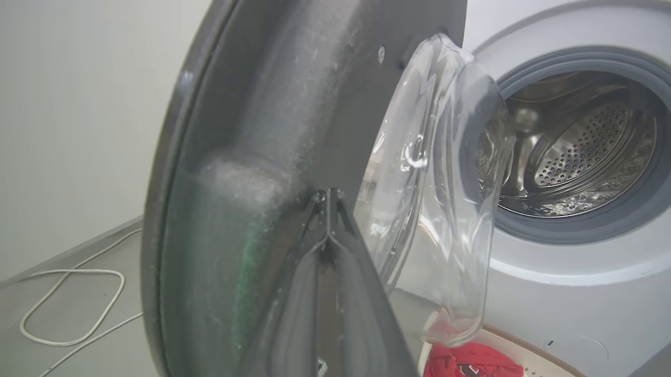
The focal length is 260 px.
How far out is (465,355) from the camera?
46.9 centimetres

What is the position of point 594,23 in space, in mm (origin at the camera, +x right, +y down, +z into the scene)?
(372, -224, 343)

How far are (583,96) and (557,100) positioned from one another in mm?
56

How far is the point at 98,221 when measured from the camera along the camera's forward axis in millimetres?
735

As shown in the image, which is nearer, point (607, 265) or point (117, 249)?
point (607, 265)

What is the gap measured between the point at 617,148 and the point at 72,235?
5.021 feet

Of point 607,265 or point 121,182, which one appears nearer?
point 607,265

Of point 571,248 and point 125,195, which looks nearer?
point 571,248

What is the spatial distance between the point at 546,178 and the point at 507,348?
0.530 m

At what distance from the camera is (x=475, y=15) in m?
0.395

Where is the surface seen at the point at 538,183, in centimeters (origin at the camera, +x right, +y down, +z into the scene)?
(62.9, 0.9, 77.6)

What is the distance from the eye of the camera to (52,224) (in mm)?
675

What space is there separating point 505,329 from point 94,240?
1.136 m

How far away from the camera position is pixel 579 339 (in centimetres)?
50.3

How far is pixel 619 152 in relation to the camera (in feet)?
2.124

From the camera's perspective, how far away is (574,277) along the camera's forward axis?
0.477 metres

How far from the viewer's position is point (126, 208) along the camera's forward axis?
30.29 inches

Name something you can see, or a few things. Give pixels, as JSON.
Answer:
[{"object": "door", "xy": [272, 104]}]
